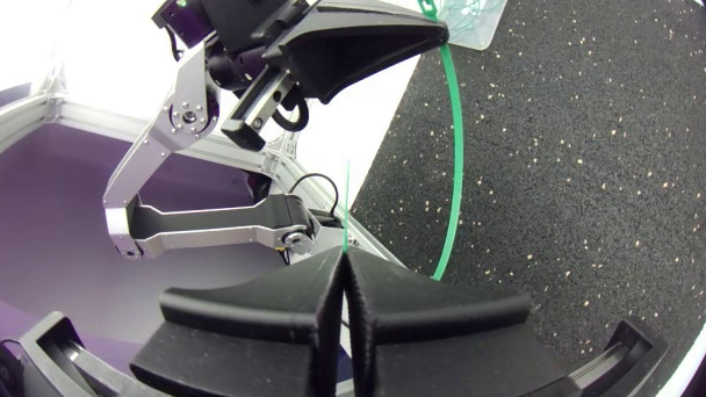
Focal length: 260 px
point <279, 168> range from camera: 28 inches
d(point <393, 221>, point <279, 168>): 17 inches
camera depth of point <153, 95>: 20 inches
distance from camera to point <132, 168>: 8 inches
